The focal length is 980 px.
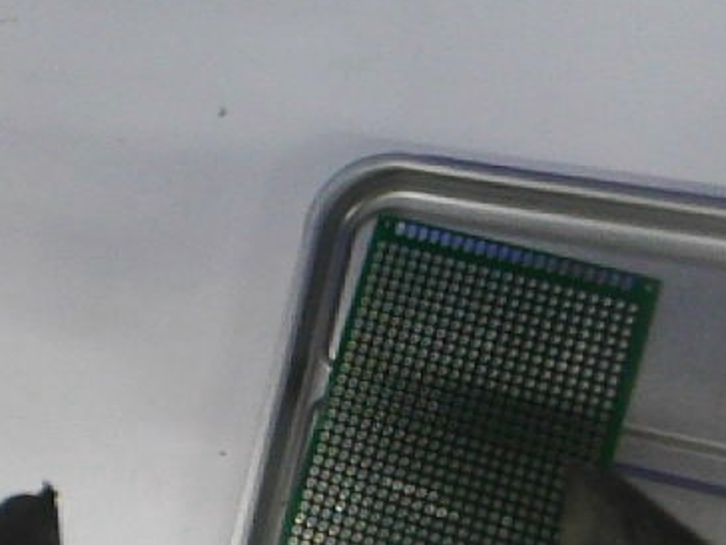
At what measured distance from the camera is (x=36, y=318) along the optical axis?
230 mm

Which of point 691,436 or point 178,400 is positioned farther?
point 178,400

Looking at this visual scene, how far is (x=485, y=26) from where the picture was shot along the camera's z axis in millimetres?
226

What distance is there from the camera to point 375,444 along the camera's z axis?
206 millimetres

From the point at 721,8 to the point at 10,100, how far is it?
0.167m

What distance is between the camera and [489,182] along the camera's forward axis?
0.209 m

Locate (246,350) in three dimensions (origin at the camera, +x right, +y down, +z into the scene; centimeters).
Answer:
(-2.6, 1.8, 21.9)

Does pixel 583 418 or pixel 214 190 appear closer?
pixel 583 418

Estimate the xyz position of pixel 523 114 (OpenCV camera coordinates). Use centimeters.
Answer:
(3.5, -3.5, 22.0)

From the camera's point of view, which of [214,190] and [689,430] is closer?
[689,430]

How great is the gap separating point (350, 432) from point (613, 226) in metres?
0.069

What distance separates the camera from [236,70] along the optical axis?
23.5 centimetres

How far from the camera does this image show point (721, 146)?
0.211m

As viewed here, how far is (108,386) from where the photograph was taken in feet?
0.732

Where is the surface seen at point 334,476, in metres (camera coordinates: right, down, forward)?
(-0.006, 0.043, 0.206)

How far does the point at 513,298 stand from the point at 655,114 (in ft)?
0.164

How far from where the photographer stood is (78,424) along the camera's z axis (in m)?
0.222

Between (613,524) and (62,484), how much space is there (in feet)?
0.504

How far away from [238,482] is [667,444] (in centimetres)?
8.9

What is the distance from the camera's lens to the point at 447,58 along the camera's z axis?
22.6 cm

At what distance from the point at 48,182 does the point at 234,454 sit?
0.082 metres
